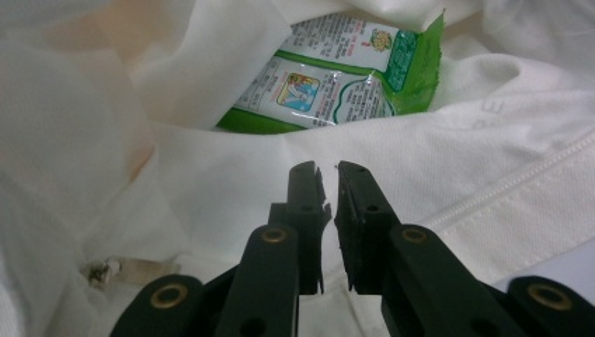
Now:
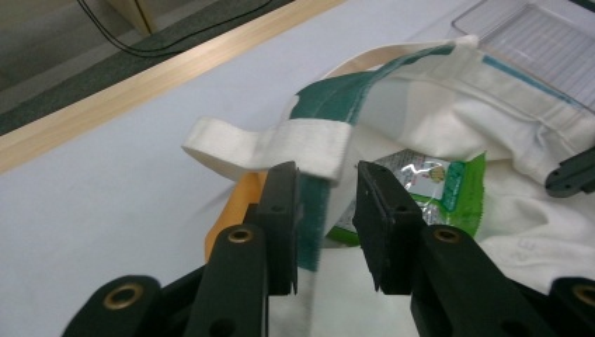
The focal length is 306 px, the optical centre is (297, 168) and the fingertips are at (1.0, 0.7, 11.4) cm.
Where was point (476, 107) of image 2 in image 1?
out of view
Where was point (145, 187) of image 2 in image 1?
out of view
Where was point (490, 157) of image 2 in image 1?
[451, 17]
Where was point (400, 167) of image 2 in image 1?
[332, 35]
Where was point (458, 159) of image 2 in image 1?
[409, 24]
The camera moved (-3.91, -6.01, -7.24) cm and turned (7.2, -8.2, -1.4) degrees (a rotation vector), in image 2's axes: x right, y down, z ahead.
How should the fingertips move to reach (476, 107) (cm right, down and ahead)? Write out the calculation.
In image 1: out of view, so can't triangulate
Depth ≈ 25.4 cm
Right of the camera ≈ 15.0 cm
Down from the camera ≈ -5.2 cm
From the fingertips = (right, down, depth) - fingertips = (15.0, -5.2, 25.4) - (1.0, 0.7, 11.4) = (14.0, -5.9, 14.0) cm
Would the fingertips close on that exact spot? no
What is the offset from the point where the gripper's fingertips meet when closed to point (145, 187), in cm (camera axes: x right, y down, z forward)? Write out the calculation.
In image 1: out of view, so can't triangulate
Depth ≈ 29.2 cm
Right of the camera ≈ -14.7 cm
Down from the camera ≈ 1.8 cm
From the fingertips = (right, down, depth) - fingertips = (-14.7, 1.8, 29.2) - (1.0, 0.7, 11.4) = (-15.7, 1.1, 17.8) cm
Would the fingertips close on that exact spot? no
